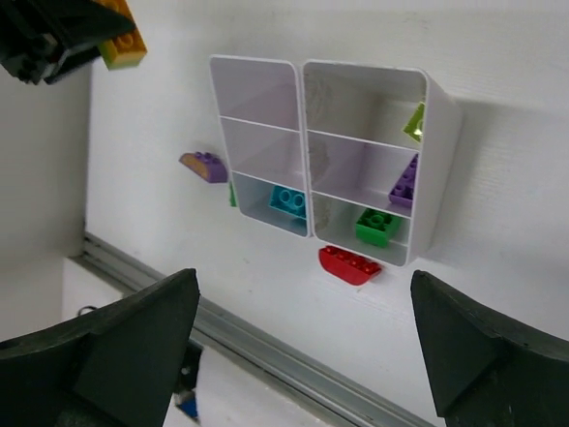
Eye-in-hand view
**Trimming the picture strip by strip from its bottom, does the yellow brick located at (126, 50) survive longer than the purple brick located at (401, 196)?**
Yes.

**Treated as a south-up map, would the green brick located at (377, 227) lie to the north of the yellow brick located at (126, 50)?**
Yes.

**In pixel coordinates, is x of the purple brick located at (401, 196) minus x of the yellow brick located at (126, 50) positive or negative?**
Positive.

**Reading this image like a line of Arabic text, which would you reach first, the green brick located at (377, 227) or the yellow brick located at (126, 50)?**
The green brick.

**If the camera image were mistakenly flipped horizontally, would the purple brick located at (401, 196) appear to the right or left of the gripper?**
Left.

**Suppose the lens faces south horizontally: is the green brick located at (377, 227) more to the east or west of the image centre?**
West.

